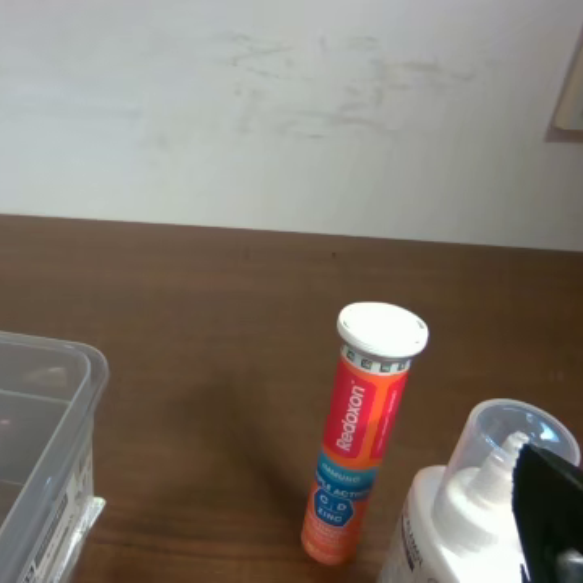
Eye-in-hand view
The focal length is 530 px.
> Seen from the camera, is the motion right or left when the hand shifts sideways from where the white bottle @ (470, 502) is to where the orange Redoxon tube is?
Left.
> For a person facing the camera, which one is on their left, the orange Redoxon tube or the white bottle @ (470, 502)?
The white bottle.
